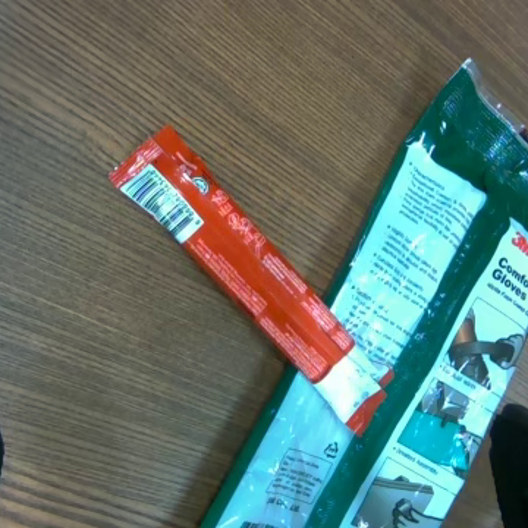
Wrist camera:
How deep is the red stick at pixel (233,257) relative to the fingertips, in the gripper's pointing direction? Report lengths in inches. That'd be 4.3 in.
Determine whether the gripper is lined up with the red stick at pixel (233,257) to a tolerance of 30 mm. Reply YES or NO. YES
